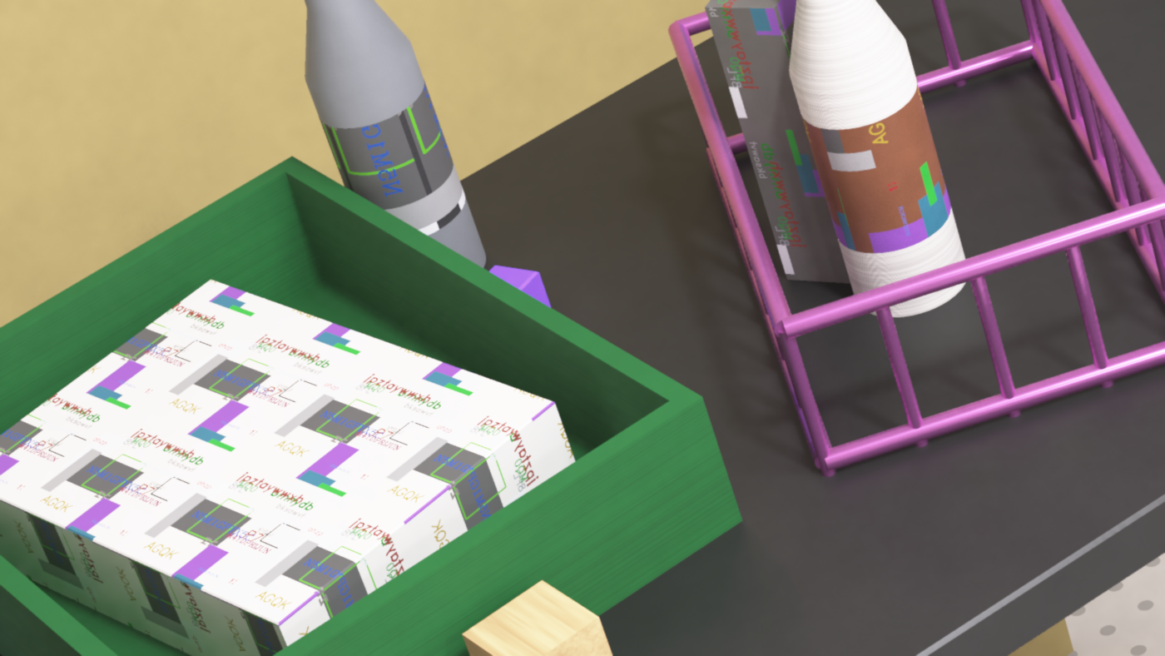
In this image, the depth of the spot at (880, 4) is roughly 2.25 m.
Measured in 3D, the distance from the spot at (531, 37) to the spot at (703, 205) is 0.49 m.
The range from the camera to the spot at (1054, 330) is 1.92 m.
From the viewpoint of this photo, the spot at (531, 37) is 2.58 m away.
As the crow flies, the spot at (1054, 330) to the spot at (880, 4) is 0.38 m.
